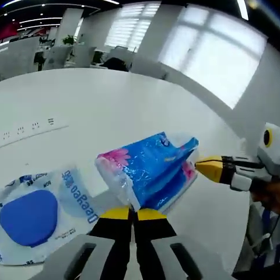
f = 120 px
From the camera's point of view, how much farther is the spot at x=57, y=172 than the spot at x=111, y=164?
6.1 centimetres.
distance camera the spot at x=133, y=92
53.4 centimetres.
Which of the two, the white table at pixel x=97, y=99 or the spot at x=227, y=227, is further from the camera?
The white table at pixel x=97, y=99.
